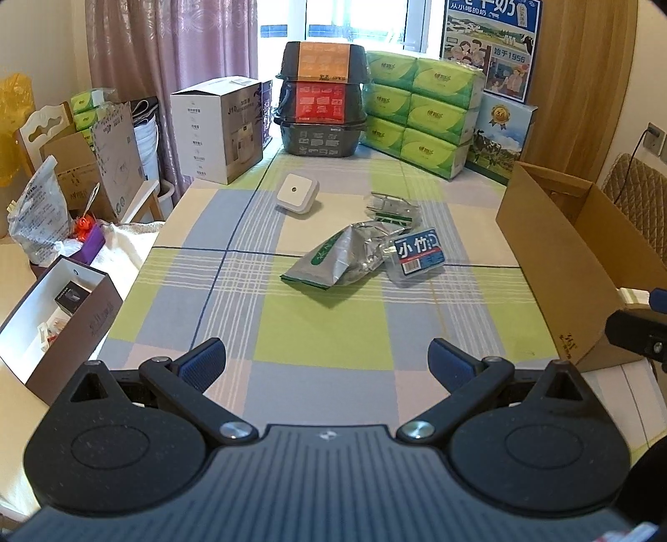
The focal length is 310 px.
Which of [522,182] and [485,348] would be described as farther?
[522,182]

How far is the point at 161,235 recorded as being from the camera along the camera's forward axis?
45.0 centimetres

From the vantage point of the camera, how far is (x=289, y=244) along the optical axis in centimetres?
45.0

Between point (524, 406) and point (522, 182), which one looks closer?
point (524, 406)

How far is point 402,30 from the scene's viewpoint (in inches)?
53.86

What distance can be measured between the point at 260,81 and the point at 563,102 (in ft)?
2.767

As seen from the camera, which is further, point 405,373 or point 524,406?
point 405,373

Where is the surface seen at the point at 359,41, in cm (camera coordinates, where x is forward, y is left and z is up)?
(142.8, -17.8, 128.3)

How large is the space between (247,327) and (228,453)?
29.9cm

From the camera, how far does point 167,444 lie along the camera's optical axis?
0.165ft

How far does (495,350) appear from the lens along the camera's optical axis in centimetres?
32.8

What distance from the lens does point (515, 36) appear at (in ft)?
1.484

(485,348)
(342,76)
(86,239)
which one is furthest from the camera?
(86,239)

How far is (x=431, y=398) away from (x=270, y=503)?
11.25 inches

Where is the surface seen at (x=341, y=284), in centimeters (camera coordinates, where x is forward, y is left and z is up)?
(36.6, -1.5, -2.0)

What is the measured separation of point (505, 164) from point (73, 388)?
79.2cm

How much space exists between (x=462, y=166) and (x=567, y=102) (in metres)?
0.473

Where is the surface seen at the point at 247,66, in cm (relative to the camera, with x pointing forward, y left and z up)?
(124.8, 39.1, 96.7)

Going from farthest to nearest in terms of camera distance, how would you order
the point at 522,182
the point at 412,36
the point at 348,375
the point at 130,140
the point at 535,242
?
the point at 412,36 > the point at 130,140 > the point at 522,182 > the point at 535,242 > the point at 348,375

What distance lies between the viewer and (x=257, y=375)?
296 mm

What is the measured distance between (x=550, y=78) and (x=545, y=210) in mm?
584

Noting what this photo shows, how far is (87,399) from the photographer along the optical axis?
66mm

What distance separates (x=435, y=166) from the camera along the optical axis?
2.069 feet
